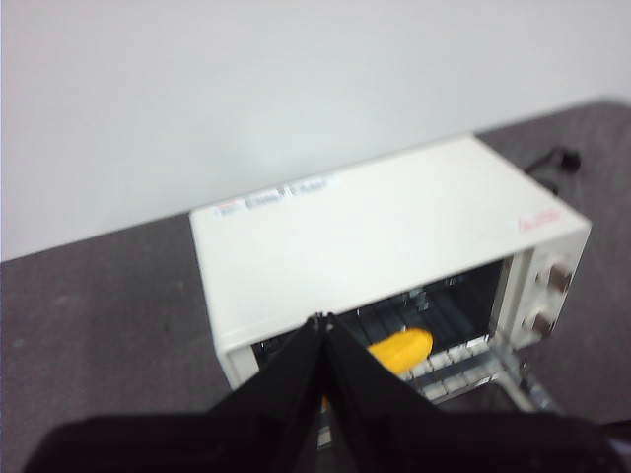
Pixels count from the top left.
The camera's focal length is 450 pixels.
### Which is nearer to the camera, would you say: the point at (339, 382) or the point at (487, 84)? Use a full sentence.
Of the point at (339, 382) and the point at (487, 84), the camera is closer to the point at (339, 382).

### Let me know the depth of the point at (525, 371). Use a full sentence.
From the lens, the point at (525, 371) is about 0.536m away.

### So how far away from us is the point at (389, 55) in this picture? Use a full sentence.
The point at (389, 55) has a depth from the camera of 0.745m.

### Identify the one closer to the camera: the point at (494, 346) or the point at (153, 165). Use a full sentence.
Between the point at (494, 346) and the point at (153, 165), the one more in the foreground is the point at (494, 346).

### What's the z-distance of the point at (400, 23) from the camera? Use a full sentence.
Measured from the camera, the point at (400, 23) is 0.718m away.

